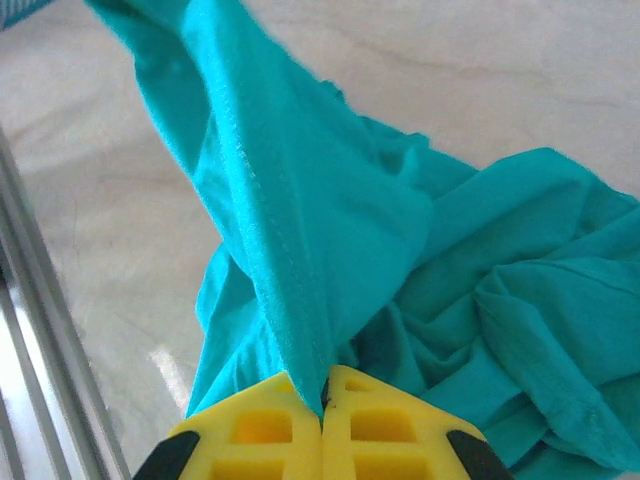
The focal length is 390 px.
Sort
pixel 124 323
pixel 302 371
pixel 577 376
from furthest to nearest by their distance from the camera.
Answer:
pixel 124 323 > pixel 577 376 > pixel 302 371

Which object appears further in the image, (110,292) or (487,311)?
(110,292)

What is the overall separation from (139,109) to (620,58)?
0.441 metres

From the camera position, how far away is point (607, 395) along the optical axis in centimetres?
20.4

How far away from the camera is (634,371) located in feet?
0.663

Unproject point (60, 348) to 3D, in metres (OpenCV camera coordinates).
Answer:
(-0.202, 0.085, 0.308)

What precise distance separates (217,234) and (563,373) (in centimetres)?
25.3

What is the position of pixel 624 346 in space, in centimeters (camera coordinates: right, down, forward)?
(16.4, 5.6, 20.6)

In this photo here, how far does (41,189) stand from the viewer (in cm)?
38.4

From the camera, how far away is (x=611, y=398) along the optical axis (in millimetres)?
203

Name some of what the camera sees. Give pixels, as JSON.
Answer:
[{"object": "shirt", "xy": [300, 230]}]

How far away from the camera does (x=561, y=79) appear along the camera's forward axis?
323mm

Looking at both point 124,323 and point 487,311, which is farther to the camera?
point 124,323

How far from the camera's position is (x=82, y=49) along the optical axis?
1.531 ft

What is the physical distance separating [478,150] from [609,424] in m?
0.204

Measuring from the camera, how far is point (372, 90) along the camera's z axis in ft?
1.168

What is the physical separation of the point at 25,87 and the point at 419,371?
0.529 metres

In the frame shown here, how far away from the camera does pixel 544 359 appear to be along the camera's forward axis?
0.200 meters
